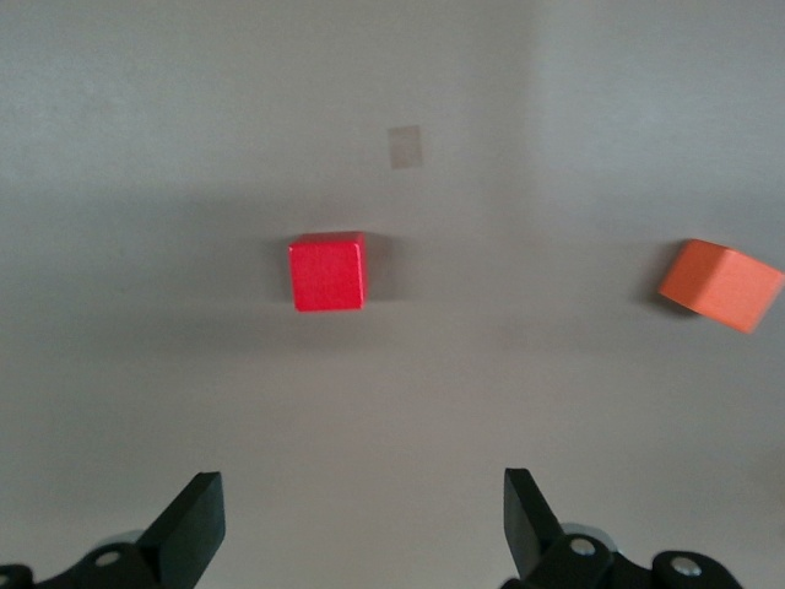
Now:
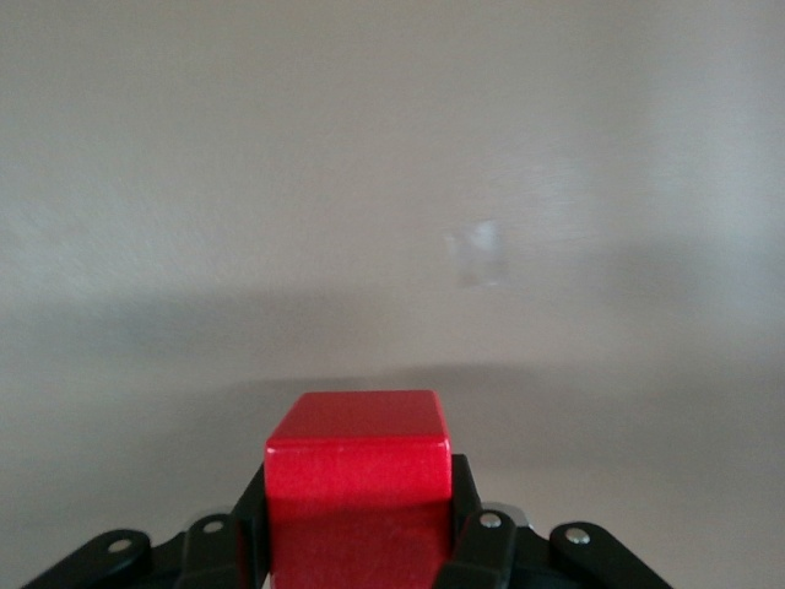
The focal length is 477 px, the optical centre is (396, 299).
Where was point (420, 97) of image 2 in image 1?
[378, 38]
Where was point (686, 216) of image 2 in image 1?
[539, 135]
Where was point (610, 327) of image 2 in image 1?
[484, 202]
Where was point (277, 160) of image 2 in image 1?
[283, 72]
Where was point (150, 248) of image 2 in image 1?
[199, 123]
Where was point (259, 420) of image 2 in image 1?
[264, 240]
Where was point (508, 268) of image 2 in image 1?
[425, 158]
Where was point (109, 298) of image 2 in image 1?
[172, 154]
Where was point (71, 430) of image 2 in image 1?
[147, 236]
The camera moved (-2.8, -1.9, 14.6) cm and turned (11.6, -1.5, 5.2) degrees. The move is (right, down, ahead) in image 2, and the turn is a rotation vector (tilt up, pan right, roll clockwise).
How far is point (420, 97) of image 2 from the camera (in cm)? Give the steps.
Same point in image 1: (378, 38)
Lens distortion: small
Without the rotation = (378, 38) rotated by (-11.6, 1.5, -5.2) degrees = (374, 154)
Parallax in y = 154 - 97 = 57 px
Pixels from centre = 154 - 299 = -145 px
Depth = (focal length * move down - pixels from centre * move ahead) / parallax = (477 * (-1.9) - (-145) * 14.6) / 57 = (-906.3 - (-2117)) / 57 = 1210.7 / 57 = 21.2 cm
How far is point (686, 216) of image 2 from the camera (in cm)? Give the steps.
Same point in image 1: (539, 135)
Lens distortion: small
Without the rotation = (539, 135) rotated by (-11.6, 1.5, -5.2) degrees = (535, 224)
Parallax in x = 535 - 686 = -151 px
Pixels from centre = 535 - 396 = 139 px
Depth = (focal length * move right - pixels from centre * move ahead) / parallax = (477 * (-2.8) - 139 * 14.6) / (-151) = (-1335.6 - 2029.4) / (-151) = -3365 / (-151) = 22.3 cm
